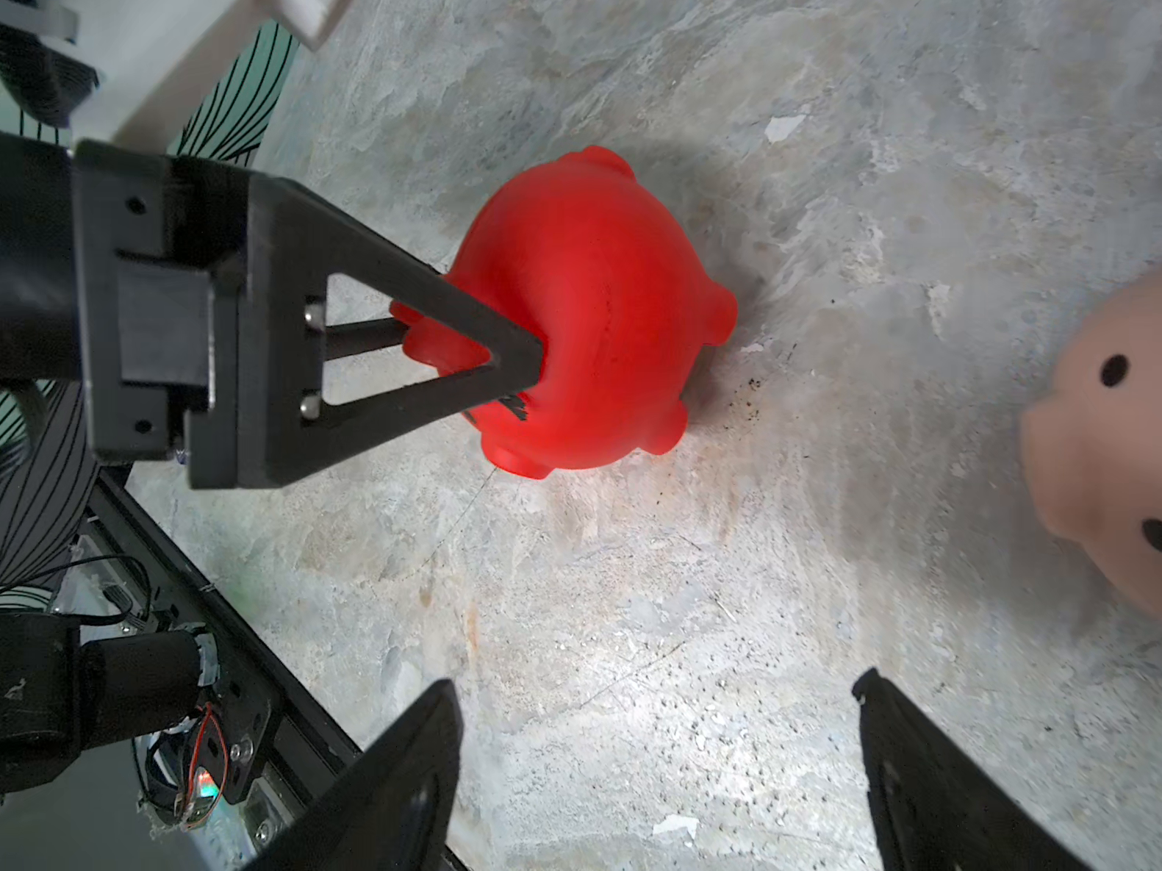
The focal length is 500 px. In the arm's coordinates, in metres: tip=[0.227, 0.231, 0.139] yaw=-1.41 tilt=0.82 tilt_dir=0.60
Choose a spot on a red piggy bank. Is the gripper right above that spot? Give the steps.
Red piggy bank: pixel (578, 256)
Spot straight below the gripper: (780, 629)
Error right in the image ≈ -0.042 m
Error up in the image ≈ 0.120 m
Image right, in the arm's axes = (cos(yaw), sin(yaw)) = (cos(-1.41), sin(-1.41)) = (0.160, -0.987)
Image up, in the arm's axes = (-sin(yaw), cos(yaw)) = (0.987, 0.160)
Move = error right · image right + error up · image up = -0.042 · (0.160, -0.987) + 0.120 · (0.987, 0.160) = (0.112, 0.061) m
Goal = tip + move = (0.227, 0.231) + (0.112, 0.061) = (0.339, 0.292) m
Length of the move = √(0.112² + 0.061²) = 0.128 m
Lined up (within 0.02 m)? 0.128 ≥ 0.02, so no
